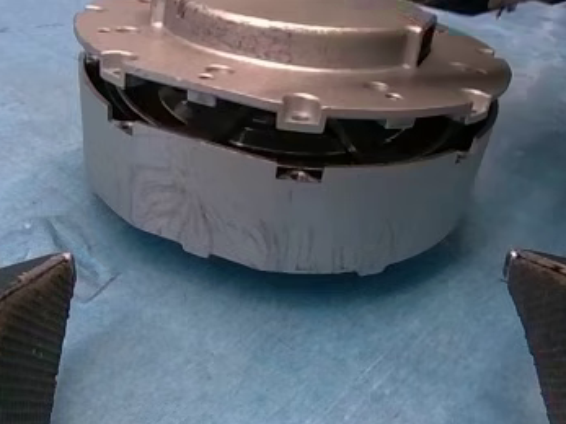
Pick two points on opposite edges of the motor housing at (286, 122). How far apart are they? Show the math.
Physical size ≈ 7.8 cm
Edge pixels: (78, 75), (479, 166)
Size in the image = √((479 − 78)² + (166 − 75)²) = 411 px
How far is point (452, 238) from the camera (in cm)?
14.9
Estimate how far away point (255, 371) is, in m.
0.112
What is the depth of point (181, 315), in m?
0.120
